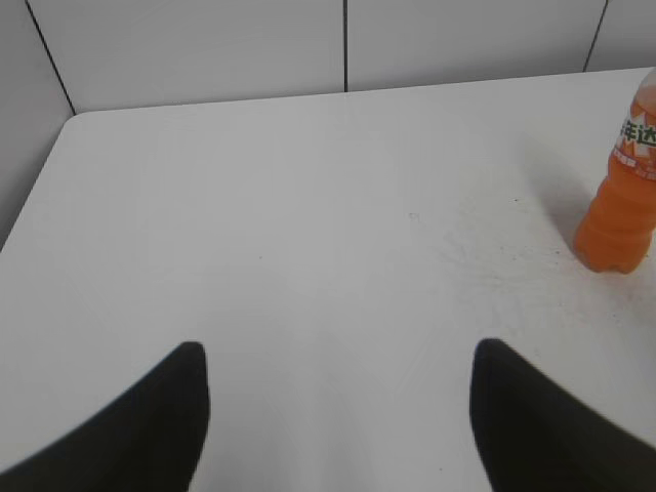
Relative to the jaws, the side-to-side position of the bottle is 24.7 centimeters to the right.
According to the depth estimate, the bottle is 44.9 centimeters from the camera.
